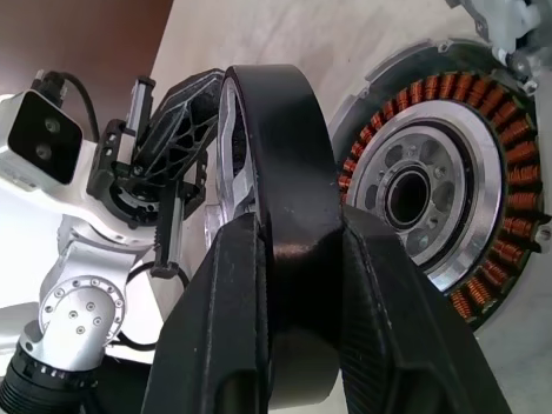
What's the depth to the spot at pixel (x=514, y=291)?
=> 11 centimetres
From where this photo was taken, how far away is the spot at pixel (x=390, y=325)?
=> 6 centimetres
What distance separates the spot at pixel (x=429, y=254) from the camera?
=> 13 centimetres
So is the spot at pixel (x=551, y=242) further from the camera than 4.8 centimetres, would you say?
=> Yep
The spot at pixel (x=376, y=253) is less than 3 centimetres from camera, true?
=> Nope
